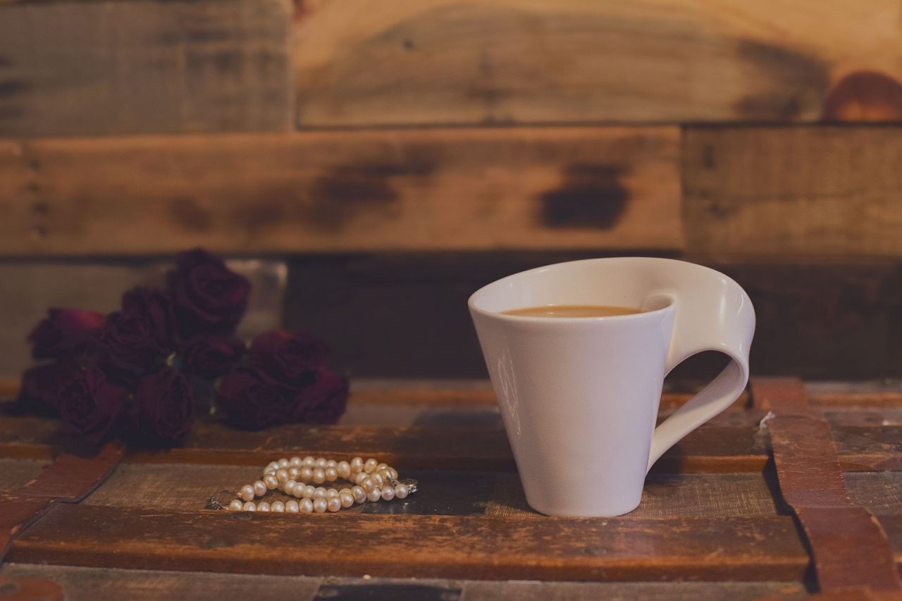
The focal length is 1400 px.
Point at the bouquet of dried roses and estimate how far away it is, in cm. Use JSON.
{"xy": [174, 363], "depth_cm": 75.2}
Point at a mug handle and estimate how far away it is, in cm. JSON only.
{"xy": [700, 335], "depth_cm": 61.0}
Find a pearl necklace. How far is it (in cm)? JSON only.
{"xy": [318, 474], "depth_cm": 68.1}
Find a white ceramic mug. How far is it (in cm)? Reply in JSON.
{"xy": [604, 371], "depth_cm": 59.0}
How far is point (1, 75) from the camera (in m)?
0.906
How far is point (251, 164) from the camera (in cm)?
88.7
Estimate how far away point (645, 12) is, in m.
0.843
